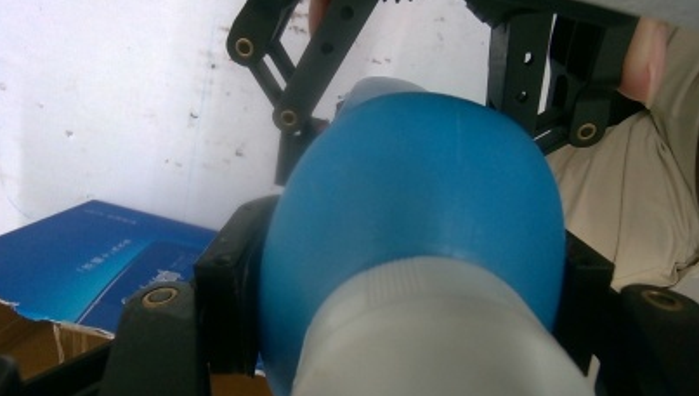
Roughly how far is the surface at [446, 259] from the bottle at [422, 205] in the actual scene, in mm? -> 10 mm.
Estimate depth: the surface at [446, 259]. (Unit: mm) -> 62 mm.
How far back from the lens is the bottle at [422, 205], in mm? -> 66 mm.
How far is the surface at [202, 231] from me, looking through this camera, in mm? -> 351 mm.
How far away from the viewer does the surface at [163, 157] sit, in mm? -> 344 mm.
